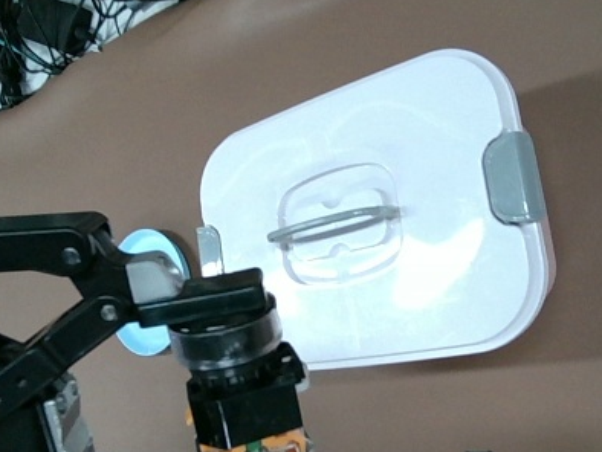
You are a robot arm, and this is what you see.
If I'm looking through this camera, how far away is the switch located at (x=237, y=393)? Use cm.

Its depth is about 18.6 centimetres.

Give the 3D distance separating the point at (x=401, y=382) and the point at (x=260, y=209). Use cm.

It comes to 24.3 centimetres.

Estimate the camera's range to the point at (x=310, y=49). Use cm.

73.2 centimetres or so.

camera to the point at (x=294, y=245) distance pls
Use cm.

Approximately 53.4 centimetres.

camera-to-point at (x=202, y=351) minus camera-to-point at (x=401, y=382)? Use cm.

About -43.9 centimetres.

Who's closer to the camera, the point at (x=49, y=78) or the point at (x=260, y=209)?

The point at (x=260, y=209), it seems.

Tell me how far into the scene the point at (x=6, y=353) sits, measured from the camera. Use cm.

Depth: 20.9 centimetres.

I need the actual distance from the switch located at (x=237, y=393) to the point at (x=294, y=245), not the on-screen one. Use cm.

They're about 35.0 centimetres apart.

